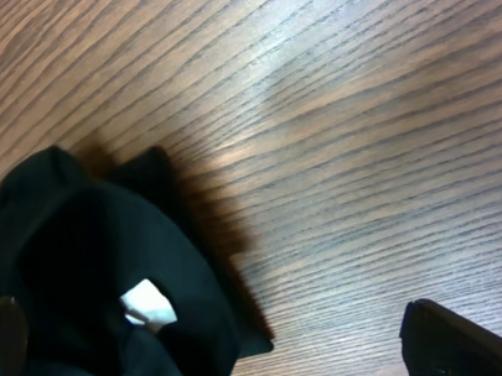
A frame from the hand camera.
Distance from the claw tips to the black garment near (74, 238) is estimated at 0.13m.
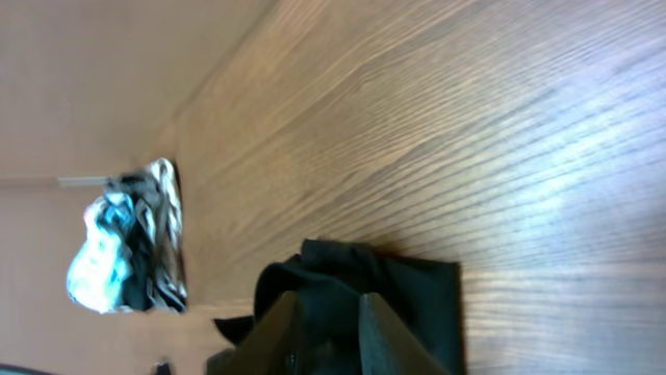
Distance from the claw tips to the black garment near (336, 272) is estimated at 0.25m.
